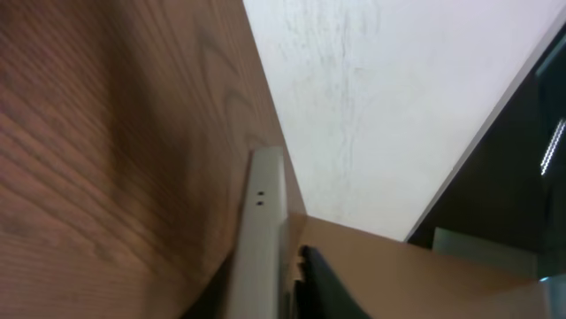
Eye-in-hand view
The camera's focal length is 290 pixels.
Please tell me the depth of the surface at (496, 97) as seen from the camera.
0.388 m
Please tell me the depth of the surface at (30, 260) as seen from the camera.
0.214 m
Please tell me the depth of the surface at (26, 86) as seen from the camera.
0.187 m
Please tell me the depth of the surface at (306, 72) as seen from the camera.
0.474 m
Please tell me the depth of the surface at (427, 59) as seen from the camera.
0.374 m
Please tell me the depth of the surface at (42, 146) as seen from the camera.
0.204 m
